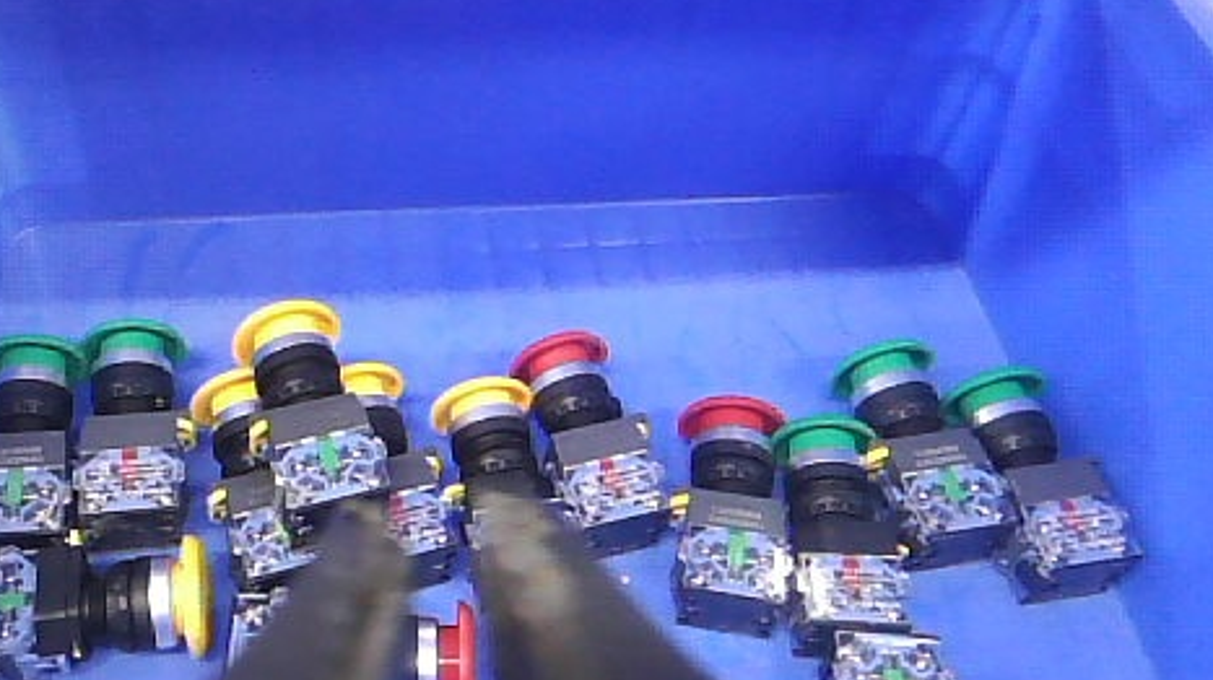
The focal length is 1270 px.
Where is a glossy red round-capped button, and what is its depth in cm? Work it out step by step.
Location: (725, 408)
Edge pixels: (678, 419), (782, 412)
Span in pixels = √((782 − 678)² + (419 − 412)²) = 104 px
Actual span ≈ 3.6 cm
Depth = focal length × actual span / span in pixels = 1270 × 3.6 / 104 = 44.0 cm
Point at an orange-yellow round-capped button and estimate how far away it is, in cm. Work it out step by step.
Location: (279, 317)
Edge pixels: (232, 341), (335, 313)
Span in pixels = √((335 − 232)² + (341 − 313)²) = 107 px
Actual span ≈ 3.6 cm
Depth = focal length × actual span / span in pixels = 1270 × 3.6 / 107 = 42.7 cm
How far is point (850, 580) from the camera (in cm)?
41.1
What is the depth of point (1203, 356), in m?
0.397
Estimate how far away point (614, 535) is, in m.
0.434
